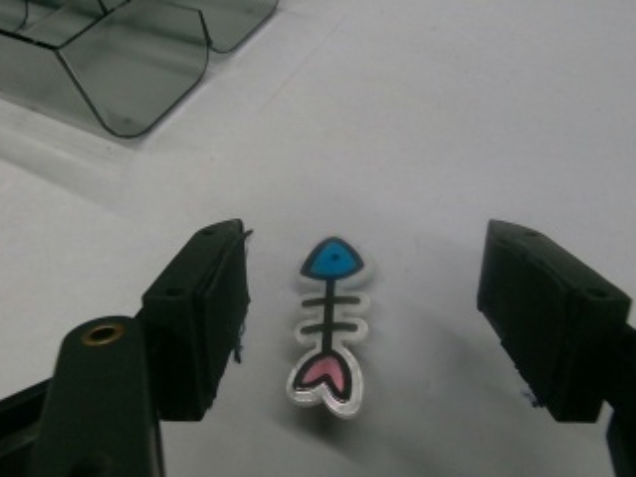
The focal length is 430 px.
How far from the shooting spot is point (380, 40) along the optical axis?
0.633 feet

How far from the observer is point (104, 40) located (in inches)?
5.44

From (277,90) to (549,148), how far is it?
0.106 meters

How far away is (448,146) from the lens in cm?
15.2

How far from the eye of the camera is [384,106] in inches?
6.60

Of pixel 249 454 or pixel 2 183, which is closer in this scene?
pixel 249 454

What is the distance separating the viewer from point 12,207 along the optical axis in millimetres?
155

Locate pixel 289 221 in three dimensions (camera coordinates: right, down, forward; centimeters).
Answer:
(-0.9, -0.5, 14.0)

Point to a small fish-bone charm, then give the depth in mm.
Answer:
(332, 320), 110 mm

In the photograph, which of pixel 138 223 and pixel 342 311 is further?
pixel 138 223

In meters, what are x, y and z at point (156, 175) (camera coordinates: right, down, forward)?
(-0.058, -0.023, 0.157)

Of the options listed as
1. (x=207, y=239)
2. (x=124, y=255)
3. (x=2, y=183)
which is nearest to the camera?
(x=207, y=239)

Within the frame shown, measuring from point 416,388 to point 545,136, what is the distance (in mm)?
103

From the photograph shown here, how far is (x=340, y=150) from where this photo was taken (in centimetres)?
15.6

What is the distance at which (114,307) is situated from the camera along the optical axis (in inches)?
5.04

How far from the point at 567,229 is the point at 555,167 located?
0.026 meters

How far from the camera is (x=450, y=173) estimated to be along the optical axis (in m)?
0.145

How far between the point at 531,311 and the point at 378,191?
76 mm
